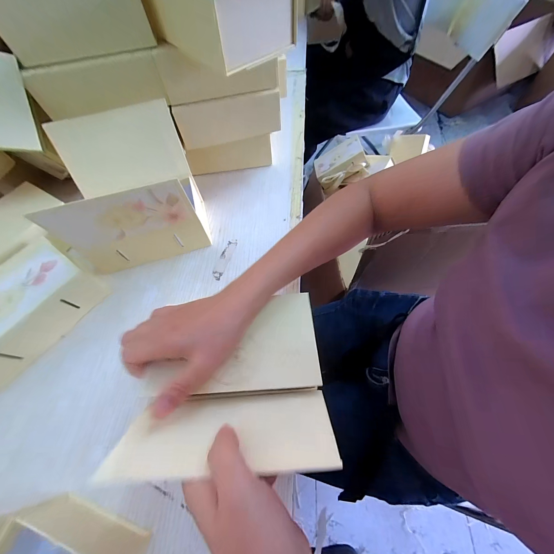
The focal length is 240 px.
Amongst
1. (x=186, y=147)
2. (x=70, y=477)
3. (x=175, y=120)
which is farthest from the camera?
(x=186, y=147)

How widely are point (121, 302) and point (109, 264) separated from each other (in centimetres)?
6.0

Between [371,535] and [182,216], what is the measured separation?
1049mm

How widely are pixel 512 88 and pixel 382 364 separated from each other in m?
2.238

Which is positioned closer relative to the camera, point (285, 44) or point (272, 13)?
point (272, 13)

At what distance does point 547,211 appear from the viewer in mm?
164

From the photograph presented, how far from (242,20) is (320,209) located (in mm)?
220

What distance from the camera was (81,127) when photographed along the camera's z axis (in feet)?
1.045

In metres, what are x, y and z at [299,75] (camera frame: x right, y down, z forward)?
(0.056, -0.499, 0.602)

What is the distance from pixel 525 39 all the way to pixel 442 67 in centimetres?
55.9

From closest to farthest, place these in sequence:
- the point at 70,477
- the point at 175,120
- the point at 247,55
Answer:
1. the point at 70,477
2. the point at 247,55
3. the point at 175,120

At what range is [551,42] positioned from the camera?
1514 mm

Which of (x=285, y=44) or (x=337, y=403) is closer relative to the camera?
(x=285, y=44)

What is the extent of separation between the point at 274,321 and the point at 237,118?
0.326 metres

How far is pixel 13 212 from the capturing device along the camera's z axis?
0.363 meters

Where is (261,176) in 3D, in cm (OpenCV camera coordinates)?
(-2.8, -18.6, 45.1)

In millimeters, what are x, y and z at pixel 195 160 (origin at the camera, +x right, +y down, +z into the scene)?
(-140, -201, 421)

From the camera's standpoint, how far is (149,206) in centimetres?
28.5

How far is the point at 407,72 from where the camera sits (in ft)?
2.964

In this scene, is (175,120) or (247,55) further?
(175,120)

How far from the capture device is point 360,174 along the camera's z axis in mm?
800

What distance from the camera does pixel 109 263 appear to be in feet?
1.154

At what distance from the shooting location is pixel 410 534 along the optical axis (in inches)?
28.94
